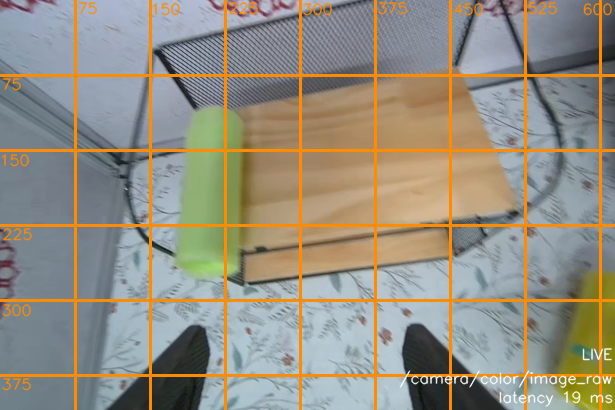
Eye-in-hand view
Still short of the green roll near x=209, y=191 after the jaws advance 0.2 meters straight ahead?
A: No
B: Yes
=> A: No
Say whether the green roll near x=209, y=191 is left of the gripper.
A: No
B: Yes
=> B: Yes
